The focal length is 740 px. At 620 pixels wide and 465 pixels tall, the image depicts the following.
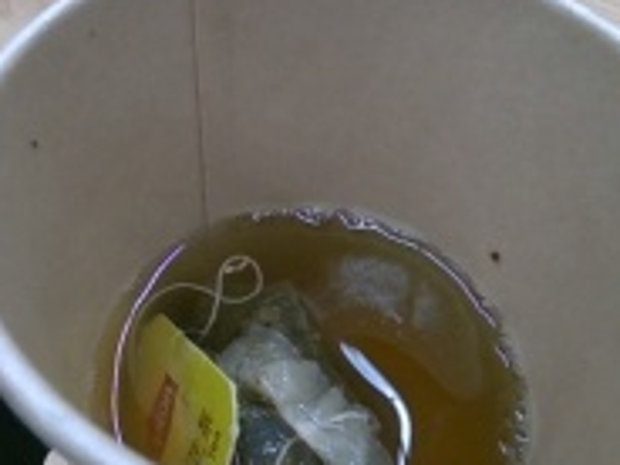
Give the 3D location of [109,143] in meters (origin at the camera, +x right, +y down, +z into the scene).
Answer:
(-0.026, -0.011, 0.092)

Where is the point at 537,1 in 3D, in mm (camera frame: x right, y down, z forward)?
(27, -28, 88)

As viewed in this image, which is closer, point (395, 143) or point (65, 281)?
point (65, 281)

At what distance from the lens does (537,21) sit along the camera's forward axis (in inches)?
3.53

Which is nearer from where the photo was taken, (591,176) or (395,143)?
(591,176)

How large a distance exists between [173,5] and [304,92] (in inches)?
1.01

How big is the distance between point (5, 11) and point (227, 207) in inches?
5.42

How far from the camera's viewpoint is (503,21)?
92 mm

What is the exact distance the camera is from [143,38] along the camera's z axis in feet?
0.294

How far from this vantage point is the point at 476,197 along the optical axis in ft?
0.351

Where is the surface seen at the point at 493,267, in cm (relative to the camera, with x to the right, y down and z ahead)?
(2.6, 0.5, 10.9)

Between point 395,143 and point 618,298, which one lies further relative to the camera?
point 395,143

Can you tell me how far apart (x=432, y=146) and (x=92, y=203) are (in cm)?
4.9

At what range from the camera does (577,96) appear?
8.9cm

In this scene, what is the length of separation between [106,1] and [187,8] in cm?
1.2

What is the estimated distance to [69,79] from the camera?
82 millimetres

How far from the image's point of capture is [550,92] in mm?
92

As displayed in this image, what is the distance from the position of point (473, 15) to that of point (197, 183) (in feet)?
0.156

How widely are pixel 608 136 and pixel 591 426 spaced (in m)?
0.033

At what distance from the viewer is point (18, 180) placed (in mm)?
76

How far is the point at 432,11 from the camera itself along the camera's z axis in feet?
0.313
